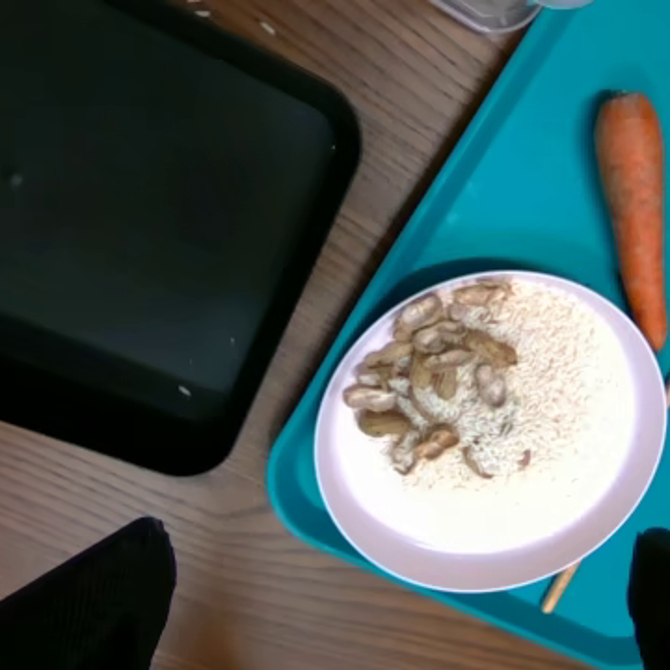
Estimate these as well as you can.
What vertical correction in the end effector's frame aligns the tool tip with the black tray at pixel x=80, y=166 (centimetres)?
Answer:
up: 2
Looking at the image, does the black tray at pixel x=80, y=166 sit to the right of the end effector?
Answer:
No.
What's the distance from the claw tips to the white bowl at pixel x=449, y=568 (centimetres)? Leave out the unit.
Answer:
27
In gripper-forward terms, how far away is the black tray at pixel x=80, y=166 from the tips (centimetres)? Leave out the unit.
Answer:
20
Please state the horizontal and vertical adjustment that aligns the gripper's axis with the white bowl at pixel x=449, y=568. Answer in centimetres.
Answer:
right: 3 / down: 20
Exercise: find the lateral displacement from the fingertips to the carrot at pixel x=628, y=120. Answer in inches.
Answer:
right: 4
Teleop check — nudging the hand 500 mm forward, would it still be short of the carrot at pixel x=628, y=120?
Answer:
No.
